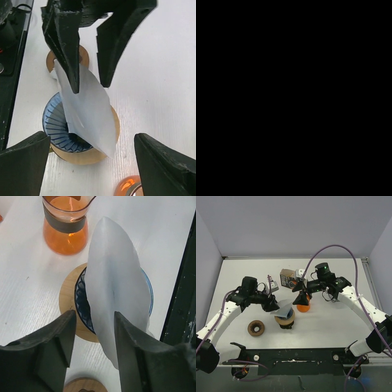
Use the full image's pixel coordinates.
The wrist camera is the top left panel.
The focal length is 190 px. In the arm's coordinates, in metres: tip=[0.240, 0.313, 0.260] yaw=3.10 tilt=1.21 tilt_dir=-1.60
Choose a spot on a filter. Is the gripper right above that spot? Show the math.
Filter: at (86, 108)
Spot straight below the gripper: (95, 157)
Offset right in the image ≈ -0.008 m
Offset up in the image ≈ 0.048 m
Image right, in the arm's axes = (cos(yaw), sin(yaw)) = (cos(3.10), sin(3.10)) = (-0.999, 0.042)
Image up, in the arm's axes = (-sin(yaw), cos(yaw)) = (-0.042, -0.999)
Move = offset right × image right + offset up × image up = -0.008 × (-0.999, 0.042) + 0.048 × (-0.042, -0.999) = (0.006, -0.048) m
New position = tip + move = (0.240, 0.313) + (0.006, -0.048) = (0.246, 0.265) m
Length of the move = √(0.006² + (-0.048)²) = 0.048 m
Lined up (within 0.02 m)? 0.048 ≥ 0.02, so no
